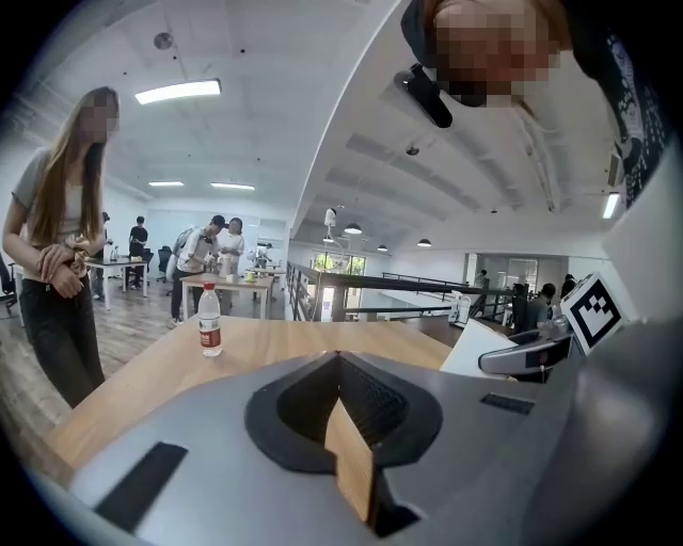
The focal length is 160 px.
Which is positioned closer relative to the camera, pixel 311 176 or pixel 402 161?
pixel 311 176

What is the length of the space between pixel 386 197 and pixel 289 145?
304.3 cm

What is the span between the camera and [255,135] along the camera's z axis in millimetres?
2526

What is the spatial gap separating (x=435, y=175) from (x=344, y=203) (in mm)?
2980

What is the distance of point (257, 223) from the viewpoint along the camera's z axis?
452.8cm

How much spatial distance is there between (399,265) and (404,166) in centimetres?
365.6

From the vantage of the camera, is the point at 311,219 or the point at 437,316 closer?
the point at 437,316

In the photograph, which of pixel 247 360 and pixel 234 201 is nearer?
pixel 247 360

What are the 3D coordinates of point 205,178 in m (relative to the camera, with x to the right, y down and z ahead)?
(-4.076, -2.892, 3.619)

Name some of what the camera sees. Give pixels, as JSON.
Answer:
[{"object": "person", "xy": [59, 246]}, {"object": "water bottle", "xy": [210, 320]}]

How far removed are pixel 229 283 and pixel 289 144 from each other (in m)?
3.250

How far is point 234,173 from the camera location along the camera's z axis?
373.9 centimetres

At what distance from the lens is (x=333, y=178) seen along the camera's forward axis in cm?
404.5

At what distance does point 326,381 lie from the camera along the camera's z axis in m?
0.085

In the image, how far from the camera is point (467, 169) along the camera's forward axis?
107.10 inches

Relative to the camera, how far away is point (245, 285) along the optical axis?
1.567m

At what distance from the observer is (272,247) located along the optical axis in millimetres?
4805

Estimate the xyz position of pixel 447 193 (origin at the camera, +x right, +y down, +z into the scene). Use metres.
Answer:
(3.003, -2.231, 3.720)
